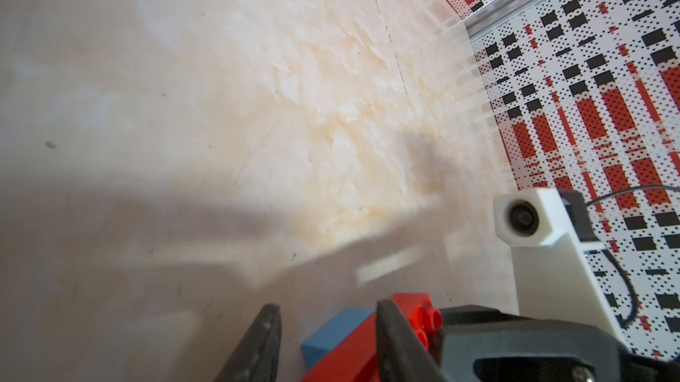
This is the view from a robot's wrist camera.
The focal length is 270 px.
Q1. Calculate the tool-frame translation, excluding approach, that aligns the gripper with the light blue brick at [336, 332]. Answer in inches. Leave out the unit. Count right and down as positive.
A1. 0.2, 1.1

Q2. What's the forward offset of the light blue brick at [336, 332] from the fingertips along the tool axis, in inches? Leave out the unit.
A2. 0.5

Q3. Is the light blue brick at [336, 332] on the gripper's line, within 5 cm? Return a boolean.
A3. true

